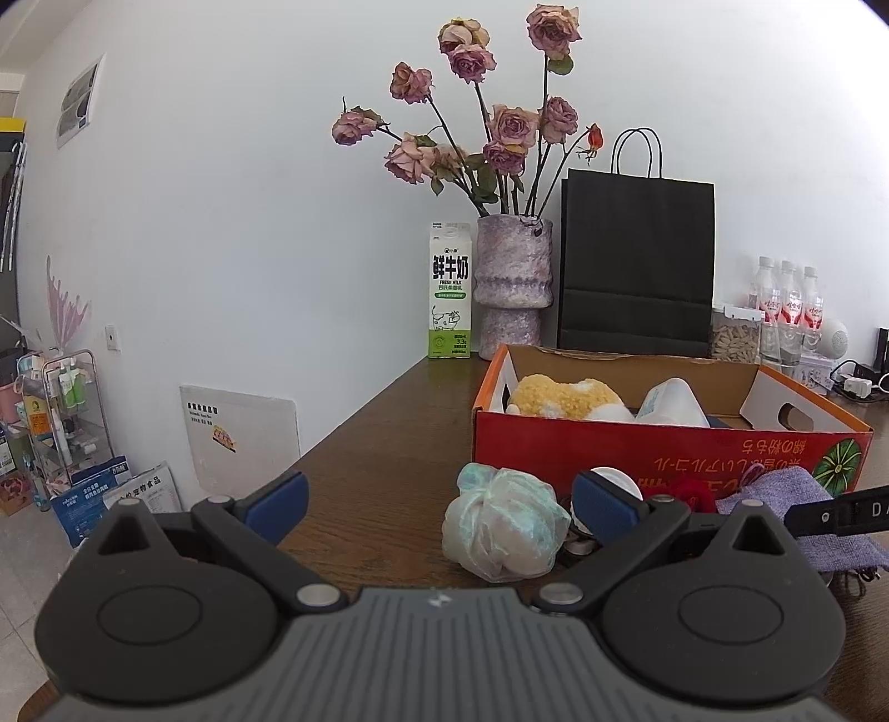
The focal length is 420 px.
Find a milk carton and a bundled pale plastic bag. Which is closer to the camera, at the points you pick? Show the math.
Milk carton: pixel (450, 289), depth ≈ 69.2 cm
Bundled pale plastic bag: pixel (503, 525), depth ≈ 18.5 cm
Comparison: 18.5 < 69.2
Closer to the camera: bundled pale plastic bag
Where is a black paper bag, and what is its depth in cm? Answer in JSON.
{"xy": [637, 261], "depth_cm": 59.3}
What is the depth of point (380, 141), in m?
0.748
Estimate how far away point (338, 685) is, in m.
0.039
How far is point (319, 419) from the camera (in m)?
0.939
